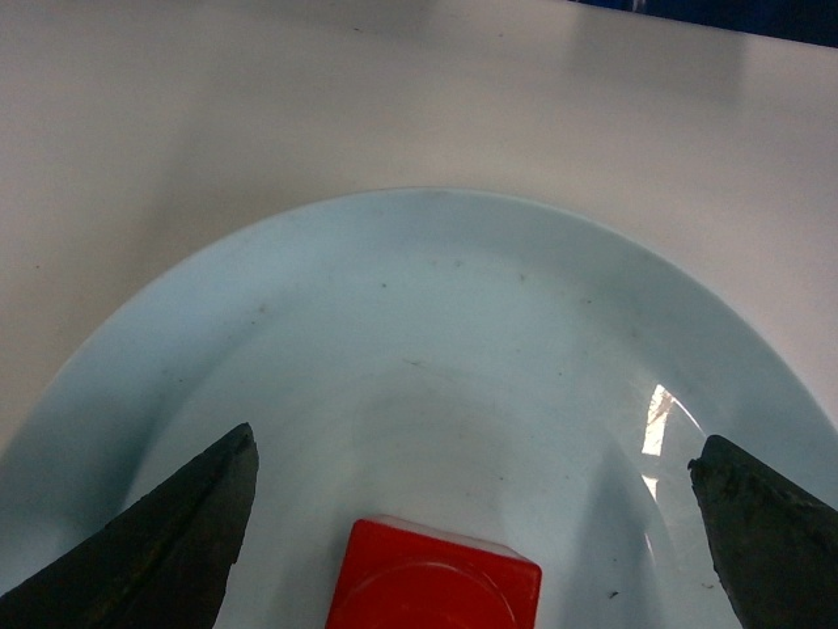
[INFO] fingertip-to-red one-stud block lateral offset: 1.3 cm to the left
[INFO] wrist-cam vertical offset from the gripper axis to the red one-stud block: 2.6 cm down
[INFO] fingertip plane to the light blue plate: 3.1 cm
